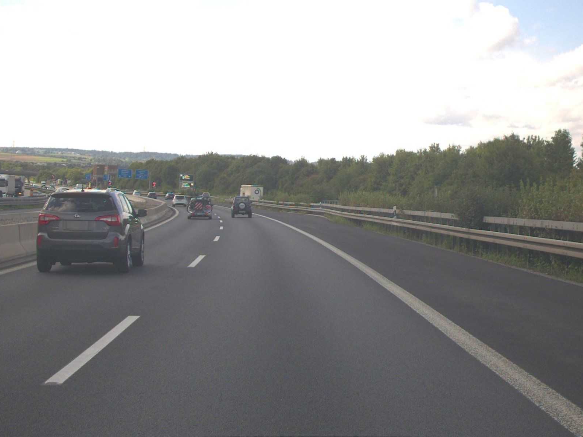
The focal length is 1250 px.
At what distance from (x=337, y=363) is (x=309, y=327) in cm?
334

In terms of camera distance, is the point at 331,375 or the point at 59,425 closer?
the point at 59,425

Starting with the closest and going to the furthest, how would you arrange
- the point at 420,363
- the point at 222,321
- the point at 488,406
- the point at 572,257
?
the point at 488,406 < the point at 420,363 < the point at 222,321 < the point at 572,257

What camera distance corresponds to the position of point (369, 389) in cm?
1030

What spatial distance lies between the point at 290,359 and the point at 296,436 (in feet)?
13.3

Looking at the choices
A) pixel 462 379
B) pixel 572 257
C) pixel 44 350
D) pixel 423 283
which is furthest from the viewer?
pixel 572 257

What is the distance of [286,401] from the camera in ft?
31.2

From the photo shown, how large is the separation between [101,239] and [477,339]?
11.0m

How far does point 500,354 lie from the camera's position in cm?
1267

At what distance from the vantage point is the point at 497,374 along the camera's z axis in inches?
438

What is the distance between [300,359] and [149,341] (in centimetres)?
219

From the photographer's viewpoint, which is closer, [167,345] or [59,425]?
[59,425]

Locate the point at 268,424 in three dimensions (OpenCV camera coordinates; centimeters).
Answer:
(-16, 141, 864)

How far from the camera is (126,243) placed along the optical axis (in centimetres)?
2372

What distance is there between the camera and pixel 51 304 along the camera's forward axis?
18007 millimetres

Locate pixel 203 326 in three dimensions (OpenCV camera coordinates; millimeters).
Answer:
(-1083, 1320, 15380)

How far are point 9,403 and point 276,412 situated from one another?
2.01 m

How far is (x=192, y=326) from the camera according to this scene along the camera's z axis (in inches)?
587

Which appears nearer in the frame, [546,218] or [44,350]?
[44,350]

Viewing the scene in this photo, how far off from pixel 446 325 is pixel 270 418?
7021 millimetres

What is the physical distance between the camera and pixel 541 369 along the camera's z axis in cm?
1157

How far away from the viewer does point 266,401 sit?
31.2 feet

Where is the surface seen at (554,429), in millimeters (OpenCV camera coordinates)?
(1808, 1438, 8562)
